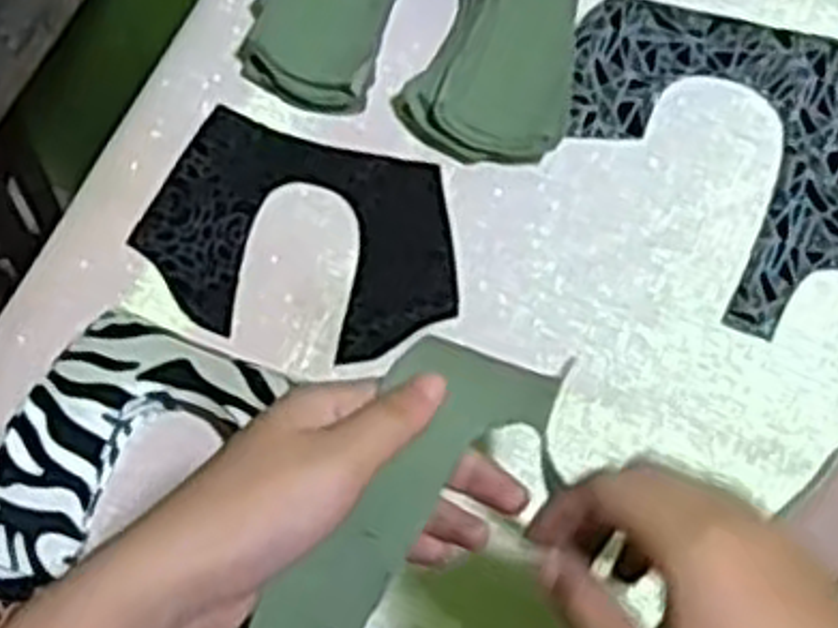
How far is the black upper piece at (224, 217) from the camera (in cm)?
65.8
